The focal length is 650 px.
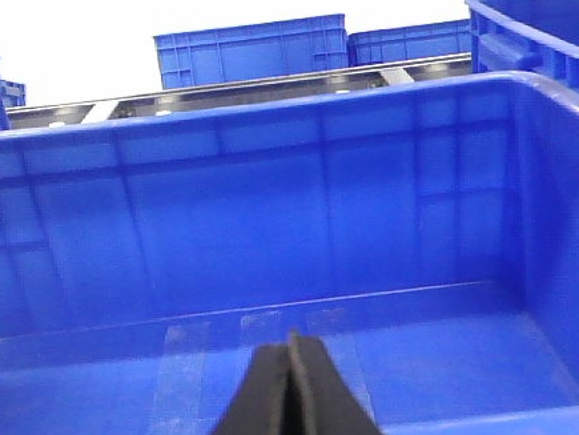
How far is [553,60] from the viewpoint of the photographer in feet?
1.64

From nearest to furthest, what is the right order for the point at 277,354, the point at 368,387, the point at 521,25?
the point at 277,354
the point at 368,387
the point at 521,25

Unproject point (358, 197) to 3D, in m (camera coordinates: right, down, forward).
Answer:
(0.049, -0.014, 0.458)

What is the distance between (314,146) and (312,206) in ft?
0.15

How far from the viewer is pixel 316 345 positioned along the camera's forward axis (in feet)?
0.36

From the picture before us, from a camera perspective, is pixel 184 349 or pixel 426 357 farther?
pixel 184 349

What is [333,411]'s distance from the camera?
0.09m

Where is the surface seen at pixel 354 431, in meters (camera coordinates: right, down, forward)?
(0.008, 0.027, 0.083)

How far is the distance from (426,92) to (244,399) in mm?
368

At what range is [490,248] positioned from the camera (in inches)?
18.80

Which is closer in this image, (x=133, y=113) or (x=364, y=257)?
(x=364, y=257)

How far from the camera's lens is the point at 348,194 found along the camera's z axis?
1.499 ft

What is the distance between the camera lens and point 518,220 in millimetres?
449

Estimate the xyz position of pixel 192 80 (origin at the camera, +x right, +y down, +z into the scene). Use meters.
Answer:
(-0.203, -0.287, 1.363)

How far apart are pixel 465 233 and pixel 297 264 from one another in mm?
123

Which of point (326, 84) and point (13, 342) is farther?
point (326, 84)

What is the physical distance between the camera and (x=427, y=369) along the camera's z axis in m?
0.41

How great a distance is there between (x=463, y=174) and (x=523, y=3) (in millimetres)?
354

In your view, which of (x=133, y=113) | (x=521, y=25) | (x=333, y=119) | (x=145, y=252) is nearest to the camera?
(x=333, y=119)

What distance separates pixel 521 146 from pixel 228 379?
0.24m

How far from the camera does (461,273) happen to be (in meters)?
0.49

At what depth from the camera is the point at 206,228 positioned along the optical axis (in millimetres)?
463

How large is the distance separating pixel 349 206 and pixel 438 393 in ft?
0.46
